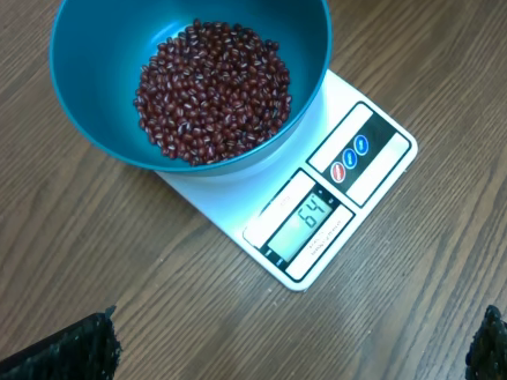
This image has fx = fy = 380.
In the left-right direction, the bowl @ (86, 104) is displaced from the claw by 13.3 centimetres left.
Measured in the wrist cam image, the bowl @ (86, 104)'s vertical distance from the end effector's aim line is 2.5 centimetres up.
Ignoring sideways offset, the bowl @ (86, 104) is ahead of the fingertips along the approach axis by 16.4 centimetres.
